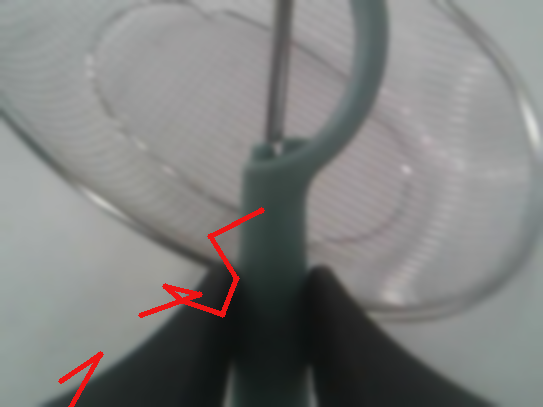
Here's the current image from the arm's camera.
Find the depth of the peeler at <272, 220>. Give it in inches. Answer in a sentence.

It's roughly 4.1 inches from the lens.

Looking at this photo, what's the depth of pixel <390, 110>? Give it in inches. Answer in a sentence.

It's about 11.0 inches away.

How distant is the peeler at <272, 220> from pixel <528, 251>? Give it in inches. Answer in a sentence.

It comes to 5.5 inches.

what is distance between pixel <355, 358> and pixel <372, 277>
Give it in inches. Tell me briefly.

~6.7 inches

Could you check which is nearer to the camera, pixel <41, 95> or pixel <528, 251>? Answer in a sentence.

That's pixel <528, 251>.

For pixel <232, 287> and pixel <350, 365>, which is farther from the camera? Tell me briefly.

Looks like pixel <232, 287>.

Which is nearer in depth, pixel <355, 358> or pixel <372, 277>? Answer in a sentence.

Pretty sure it's pixel <355, 358>.

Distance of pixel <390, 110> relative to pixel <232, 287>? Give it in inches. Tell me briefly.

About 8.1 inches apart.

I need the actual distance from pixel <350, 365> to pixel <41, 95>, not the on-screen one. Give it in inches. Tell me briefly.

Just about 9.2 inches.

